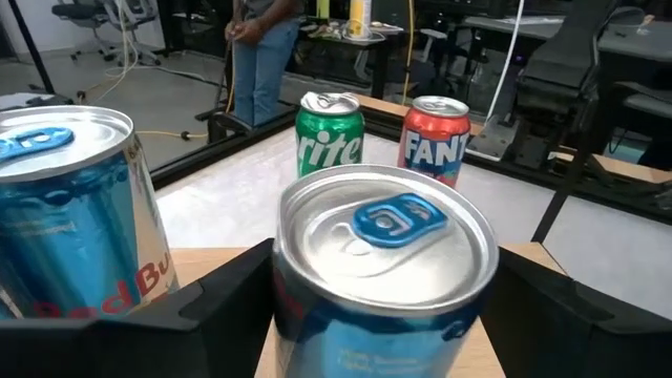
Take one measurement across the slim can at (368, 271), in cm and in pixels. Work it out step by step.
Physical size ≈ 5.0 cm
Endpoints: (274, 271), (495, 271)
Size in pixels = 495 − 274 = 221 px
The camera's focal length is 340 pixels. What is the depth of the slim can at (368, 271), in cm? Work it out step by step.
Depth = focal length × physical size / size in pixels = 340 × 5.0 / 221 = 7.7 cm
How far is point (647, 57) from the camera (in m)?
0.605
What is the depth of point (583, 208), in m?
0.416
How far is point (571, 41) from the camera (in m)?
0.391
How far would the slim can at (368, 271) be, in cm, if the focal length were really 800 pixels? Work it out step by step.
Depth = focal length × physical size / size in pixels = 800 × 5.0 / 221 = 18.1 cm
